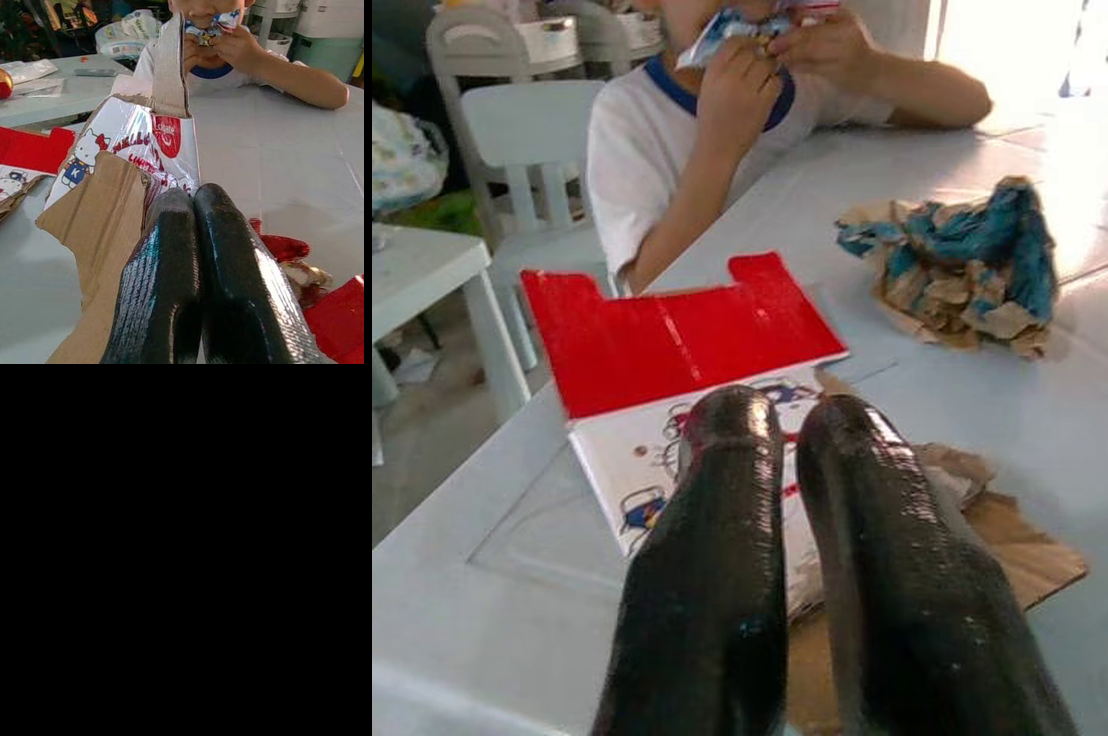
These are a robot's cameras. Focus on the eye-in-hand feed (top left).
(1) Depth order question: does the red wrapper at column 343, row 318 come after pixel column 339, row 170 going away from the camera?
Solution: No
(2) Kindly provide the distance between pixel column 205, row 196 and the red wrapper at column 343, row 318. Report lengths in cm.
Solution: 15.3
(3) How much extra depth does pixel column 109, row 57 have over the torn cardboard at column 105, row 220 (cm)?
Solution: 140.4
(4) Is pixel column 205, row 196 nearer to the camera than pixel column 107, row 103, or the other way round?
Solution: pixel column 205, row 196
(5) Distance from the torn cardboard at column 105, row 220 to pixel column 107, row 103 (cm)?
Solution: 6.6
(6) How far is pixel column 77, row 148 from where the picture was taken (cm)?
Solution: 16.2
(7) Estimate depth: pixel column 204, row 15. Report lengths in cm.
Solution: 47.1
